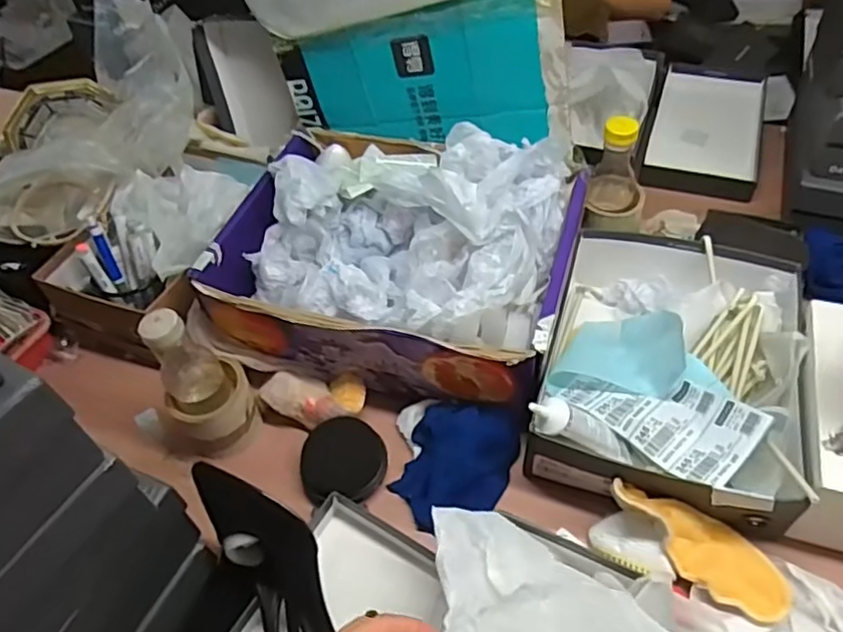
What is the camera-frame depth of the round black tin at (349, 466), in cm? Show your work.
Edge pixels: (353, 417), (353, 502)
Physical size across the line of sight ≈ 9.2 cm
Size in the image = 502 - 417 = 85 px
Focal length ≈ 650 px
Distance = focal length · physical size / size in the image = 650 · 9.2 / 85 = 70.4 cm
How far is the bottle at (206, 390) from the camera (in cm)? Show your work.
Edge pixels: (169, 308), (209, 456)
Physical size across the line of sight ≈ 16.5 cm
Size in the image = √((209 - 169)² + (456 - 308)²) = 153 px
Distance = focal length · physical size / size in the image = 650 · 16.5 / 153 = 70.1 cm
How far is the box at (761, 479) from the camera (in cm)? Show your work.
Edge pixels: (731, 247), (733, 528)
Physical size across the line of sight ≈ 31.5 cm
Size in the image = √((733 - 731)² + (528 - 247)²) = 281 px
Distance = focal length · physical size / size in the image = 650 · 31.5 / 281 = 72.9 cm
